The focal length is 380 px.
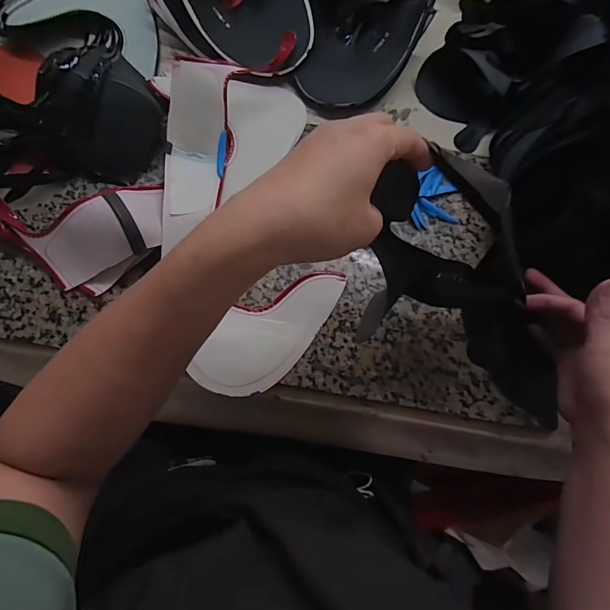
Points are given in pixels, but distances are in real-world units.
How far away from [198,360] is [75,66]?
35.4cm

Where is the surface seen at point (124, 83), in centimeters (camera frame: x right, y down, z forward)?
(-20.8, -25.5, 40.9)

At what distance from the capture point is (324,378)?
0.403 meters

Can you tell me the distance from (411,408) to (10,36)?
27.63 inches

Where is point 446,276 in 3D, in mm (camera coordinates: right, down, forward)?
(128, -27, 363)

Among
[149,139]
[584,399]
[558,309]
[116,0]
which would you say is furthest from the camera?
[116,0]

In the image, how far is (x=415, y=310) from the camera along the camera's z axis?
443mm

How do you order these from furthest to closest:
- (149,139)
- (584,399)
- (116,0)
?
(116,0) > (149,139) > (584,399)

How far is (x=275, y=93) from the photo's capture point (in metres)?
0.510

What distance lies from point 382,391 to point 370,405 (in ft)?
0.066

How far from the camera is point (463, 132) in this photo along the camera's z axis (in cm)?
54.6

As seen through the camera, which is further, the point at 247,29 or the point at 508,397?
the point at 247,29

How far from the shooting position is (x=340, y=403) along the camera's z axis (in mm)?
409

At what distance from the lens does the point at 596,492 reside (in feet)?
1.118

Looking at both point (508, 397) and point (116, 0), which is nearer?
point (508, 397)

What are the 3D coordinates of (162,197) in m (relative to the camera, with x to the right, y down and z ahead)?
(-0.158, -0.119, 0.400)

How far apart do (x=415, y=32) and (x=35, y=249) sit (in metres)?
0.541

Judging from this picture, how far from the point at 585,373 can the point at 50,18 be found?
74.2cm

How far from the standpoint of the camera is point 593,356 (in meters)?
0.346

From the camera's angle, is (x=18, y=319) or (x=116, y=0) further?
(x=116, y=0)

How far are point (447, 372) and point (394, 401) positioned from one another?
69 millimetres

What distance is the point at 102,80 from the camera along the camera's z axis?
392 millimetres

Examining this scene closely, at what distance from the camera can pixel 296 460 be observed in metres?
0.430
